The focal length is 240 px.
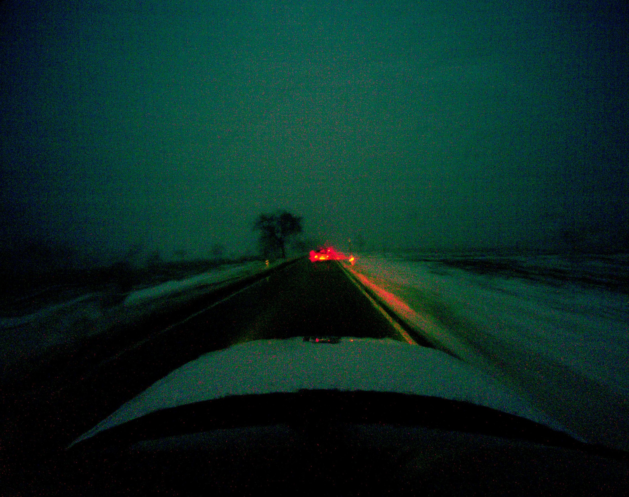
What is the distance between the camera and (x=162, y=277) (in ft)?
57.7

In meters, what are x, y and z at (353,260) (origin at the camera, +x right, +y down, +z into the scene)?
(2.76, 1.07, 18.94)

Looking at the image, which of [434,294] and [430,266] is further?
[430,266]

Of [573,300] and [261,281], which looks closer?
[573,300]

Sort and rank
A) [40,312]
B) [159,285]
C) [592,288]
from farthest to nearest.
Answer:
[159,285]
[592,288]
[40,312]

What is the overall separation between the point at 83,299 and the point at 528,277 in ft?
63.0

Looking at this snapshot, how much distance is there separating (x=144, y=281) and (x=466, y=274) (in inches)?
757

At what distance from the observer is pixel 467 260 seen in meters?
21.0

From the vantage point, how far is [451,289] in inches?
339

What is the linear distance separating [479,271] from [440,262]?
5.96m

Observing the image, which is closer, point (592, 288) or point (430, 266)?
point (592, 288)

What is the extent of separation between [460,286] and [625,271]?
11.5 metres

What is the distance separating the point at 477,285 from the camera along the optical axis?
9326mm

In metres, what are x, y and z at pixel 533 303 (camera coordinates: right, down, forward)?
(5.89, 1.52, 6.47)

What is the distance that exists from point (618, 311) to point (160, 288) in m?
16.3

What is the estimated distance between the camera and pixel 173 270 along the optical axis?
76.8ft

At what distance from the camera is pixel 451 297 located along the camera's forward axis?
7281 millimetres

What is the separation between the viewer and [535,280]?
10.1 meters

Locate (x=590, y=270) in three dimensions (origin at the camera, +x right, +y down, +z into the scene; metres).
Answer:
(14.85, 1.29, 12.85)

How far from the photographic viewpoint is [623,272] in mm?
12249

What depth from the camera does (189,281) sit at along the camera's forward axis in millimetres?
14057

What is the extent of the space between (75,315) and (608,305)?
1384cm

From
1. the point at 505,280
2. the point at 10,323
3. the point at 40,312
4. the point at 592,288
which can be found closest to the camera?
the point at 10,323
